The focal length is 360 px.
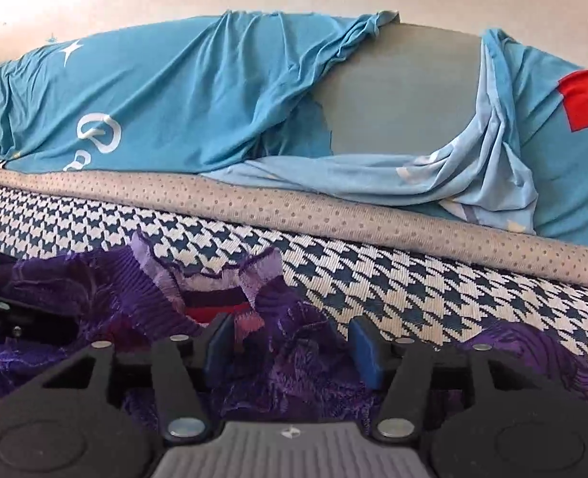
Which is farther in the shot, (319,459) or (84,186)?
(84,186)

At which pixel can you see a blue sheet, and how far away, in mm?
(201, 98), 304 mm

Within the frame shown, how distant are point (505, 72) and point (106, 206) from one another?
385 millimetres

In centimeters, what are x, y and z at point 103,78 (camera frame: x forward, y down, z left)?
(32.6, -17.8, 21.1)

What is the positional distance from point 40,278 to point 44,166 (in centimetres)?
29.0

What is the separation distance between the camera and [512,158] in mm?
228

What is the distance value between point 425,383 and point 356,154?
23.7cm

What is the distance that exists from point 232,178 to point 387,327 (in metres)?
0.179

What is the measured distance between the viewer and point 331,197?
0.280 metres

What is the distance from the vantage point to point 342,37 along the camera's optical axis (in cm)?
25.7

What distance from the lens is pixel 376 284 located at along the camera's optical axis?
229 millimetres

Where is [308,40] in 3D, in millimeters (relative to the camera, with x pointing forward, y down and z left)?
(268, -167, -13)

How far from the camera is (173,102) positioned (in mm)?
312

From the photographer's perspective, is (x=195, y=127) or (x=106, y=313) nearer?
(x=106, y=313)

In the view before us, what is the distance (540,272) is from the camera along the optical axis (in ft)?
0.765

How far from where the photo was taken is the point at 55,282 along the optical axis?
6.64 inches

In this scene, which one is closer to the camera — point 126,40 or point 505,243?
point 505,243

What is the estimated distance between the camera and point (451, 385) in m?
0.076
